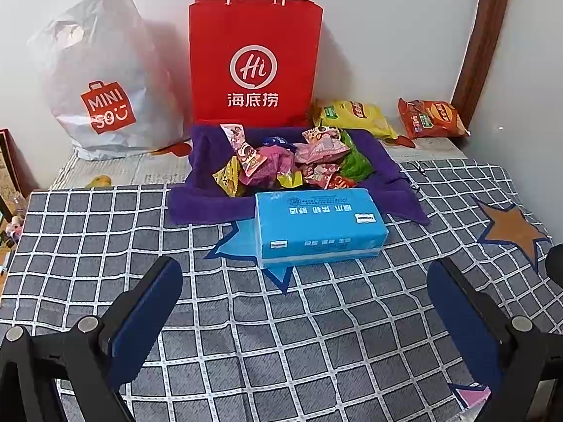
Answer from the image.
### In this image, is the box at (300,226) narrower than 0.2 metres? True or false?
True

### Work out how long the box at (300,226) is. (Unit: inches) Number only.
6.1

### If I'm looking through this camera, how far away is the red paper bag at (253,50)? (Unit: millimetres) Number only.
492

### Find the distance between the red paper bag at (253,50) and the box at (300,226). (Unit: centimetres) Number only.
32.2

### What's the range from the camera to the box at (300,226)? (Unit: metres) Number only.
0.346

